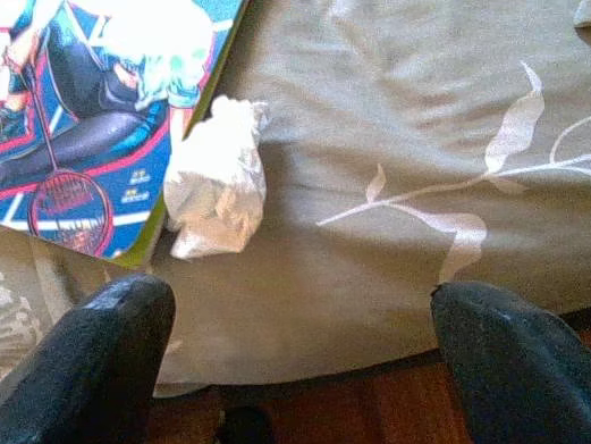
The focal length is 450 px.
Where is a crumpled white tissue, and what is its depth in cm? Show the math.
Position in the image: (216, 177)
Edge pixels: (166, 177), (264, 177)
Size in pixels = 264 − 166 = 98 px
Physical size ≈ 4.1 cm
Distance from the camera = focal length × physical size ÷ size in pixels = 450 × 4.1 ÷ 98 = 18.8 cm
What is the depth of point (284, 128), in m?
0.227
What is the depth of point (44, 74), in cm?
22.0
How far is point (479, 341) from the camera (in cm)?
8.2
